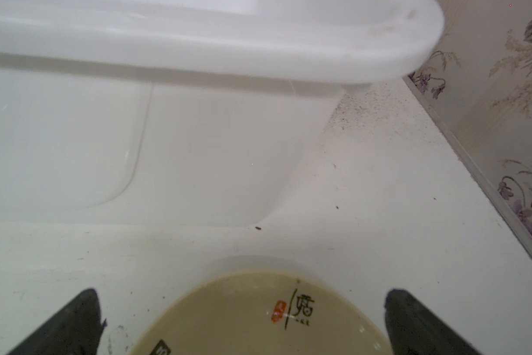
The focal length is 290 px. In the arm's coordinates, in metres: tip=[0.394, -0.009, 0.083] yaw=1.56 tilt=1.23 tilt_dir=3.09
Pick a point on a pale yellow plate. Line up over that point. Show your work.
Pale yellow plate: pixel (262, 336)
Going straight down, the gripper lands at: (219, 352)
Offset right in the picture ≈ 0.023 m
Offset up in the picture ≈ 0.007 m
Picture right, in the arm's axes = (cos(yaw), sin(yaw)) = (cos(1.56), sin(1.56)) = (0.011, 1.000)
Picture up, in the arm's axes = (-sin(yaw), cos(yaw)) = (-1.000, 0.011)
Move = offset right · picture right + offset up · picture up = 0.023 · (0.011, 1.000) + 0.007 · (-1.000, 0.011) = (-0.007, 0.023) m
Target = tip + move = (0.394, -0.009) + (-0.007, 0.023) = (0.387, 0.014) m
Distance to move = √((-0.007)² + 0.023²) = 0.024 m
Lined up before the move (within 0.02 m)? 0.024 ≥ 0.02, so no
